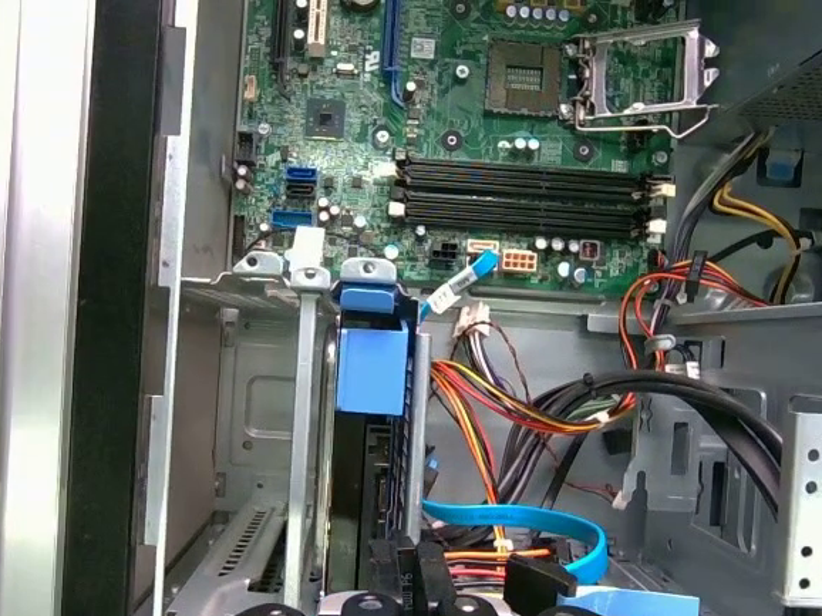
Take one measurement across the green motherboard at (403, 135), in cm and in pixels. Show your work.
Real size ≈ 24.5 cm
Edges: (241, 126), (671, 151)
Apparent size = √((671 − 241)² + (151 − 126)²) = 431 px
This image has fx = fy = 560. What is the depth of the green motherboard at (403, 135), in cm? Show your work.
Distance = focal length × real size / apparent size = 560 × 24.5 / 431 = 31.8 cm
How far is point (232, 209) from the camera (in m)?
0.317
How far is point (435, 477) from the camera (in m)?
0.312
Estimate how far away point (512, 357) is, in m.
0.331
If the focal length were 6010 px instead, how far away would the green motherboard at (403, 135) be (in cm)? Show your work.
Distance = focal length × real size / apparent size = 6010 × 24.5 / 431 = 341.6 cm
